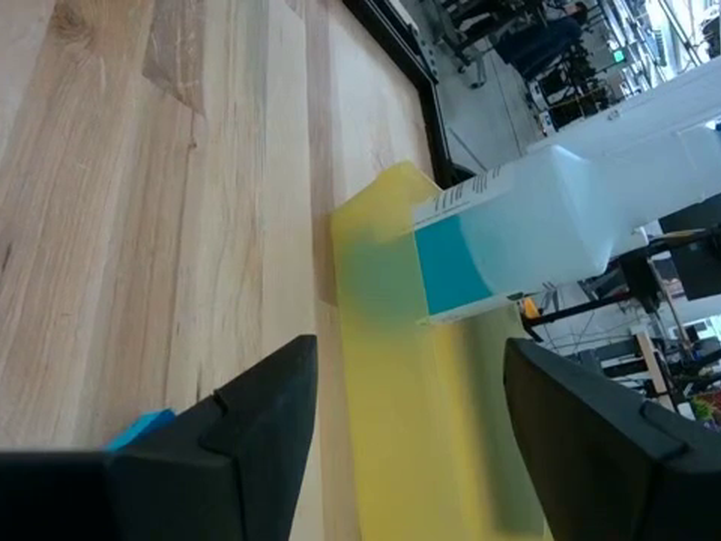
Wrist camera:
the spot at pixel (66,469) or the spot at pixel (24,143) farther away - the spot at pixel (24,143)
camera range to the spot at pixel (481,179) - 30.8 cm
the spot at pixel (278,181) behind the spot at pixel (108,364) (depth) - 13.3 cm
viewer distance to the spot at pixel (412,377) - 27.3 cm
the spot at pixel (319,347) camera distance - 29.9 cm
